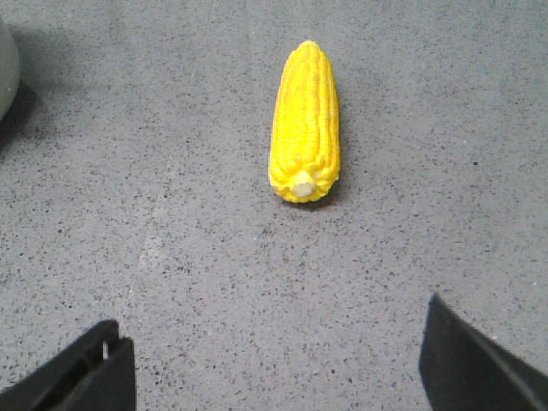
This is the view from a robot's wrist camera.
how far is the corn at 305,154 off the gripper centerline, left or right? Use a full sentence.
The arm's lateral step to align the jaws with the corn at 305,154 is 2.2 cm to the right.

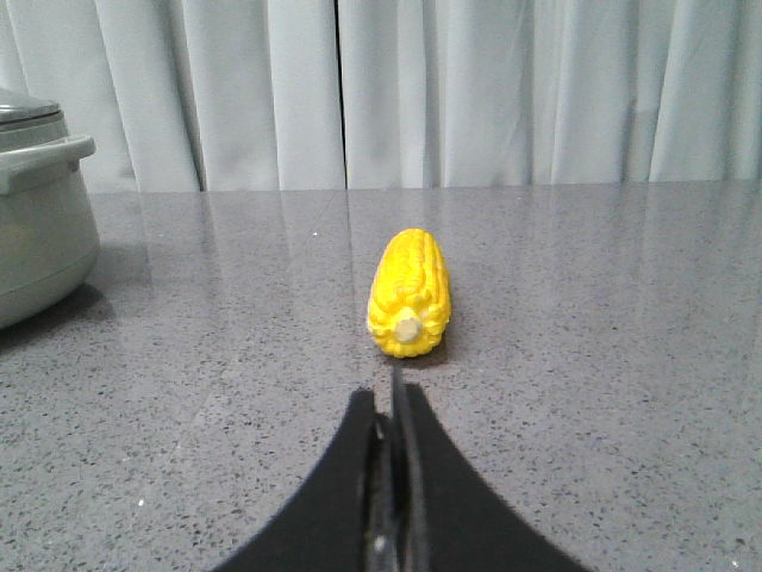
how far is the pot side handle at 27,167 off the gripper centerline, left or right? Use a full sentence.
The arm's lateral step to align the jaws with the pot side handle at 27,167 is 21.5 cm to the left.

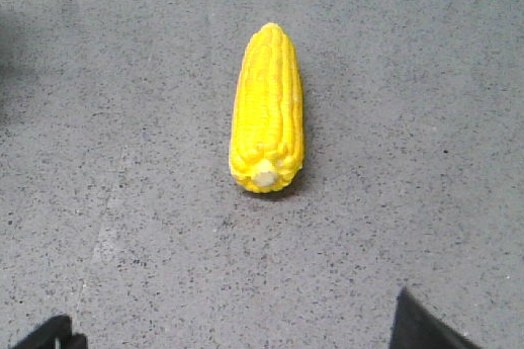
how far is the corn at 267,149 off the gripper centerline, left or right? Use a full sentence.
The arm's lateral step to align the jaws with the corn at 267,149 is 2.2 cm to the right.

